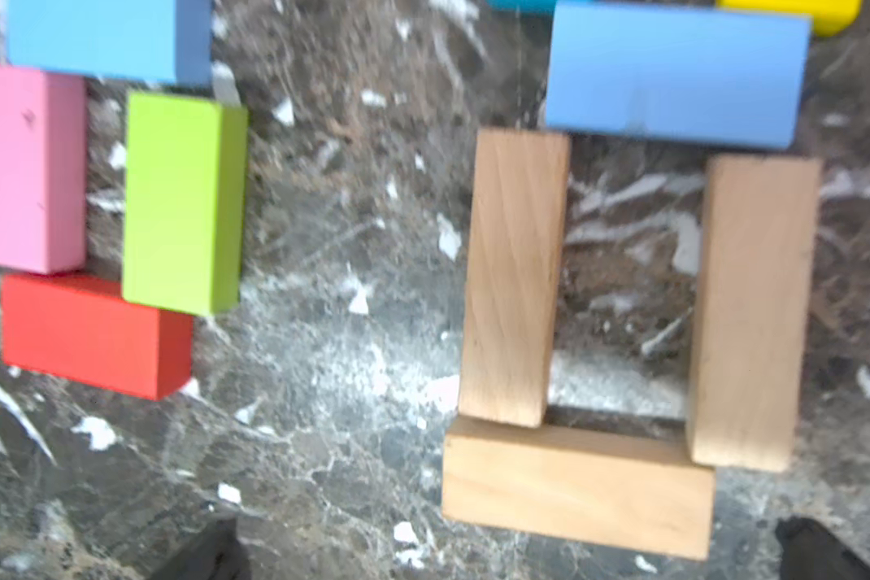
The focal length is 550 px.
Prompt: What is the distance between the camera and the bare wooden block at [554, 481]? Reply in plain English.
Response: It's about 0.151 metres away.

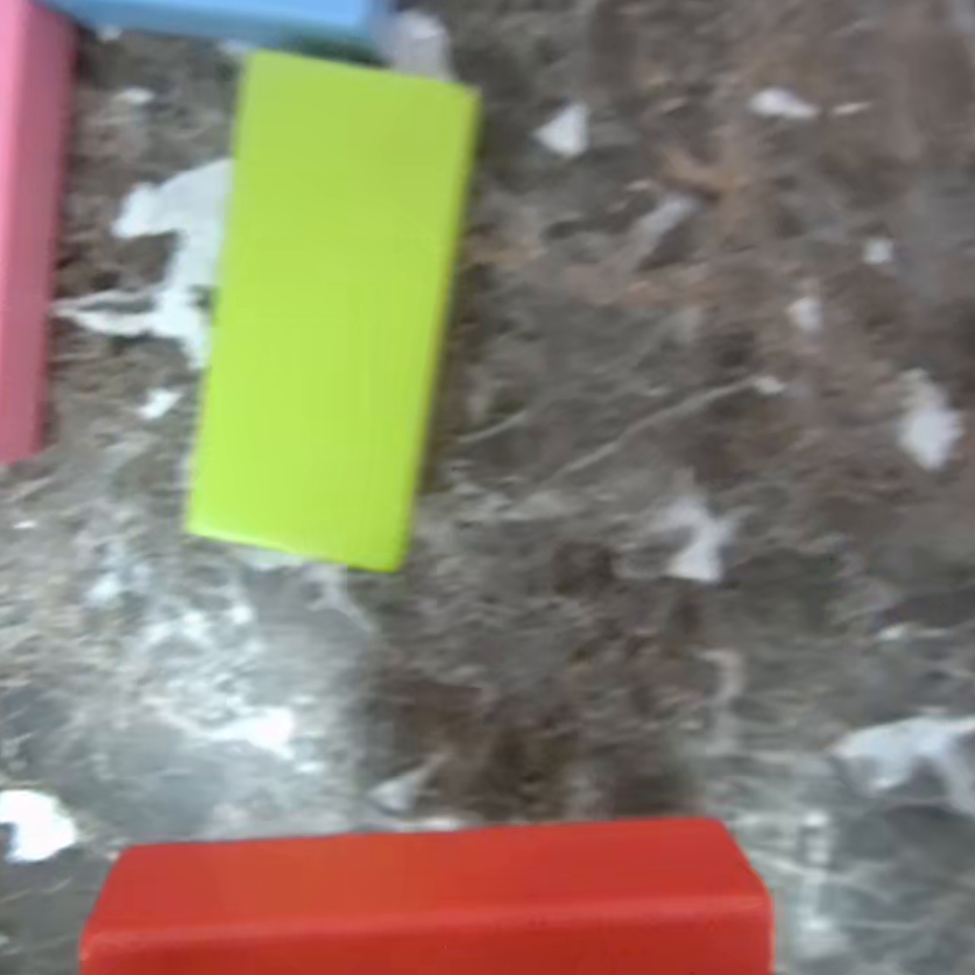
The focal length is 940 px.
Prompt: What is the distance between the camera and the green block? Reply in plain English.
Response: It's about 0.121 metres away.

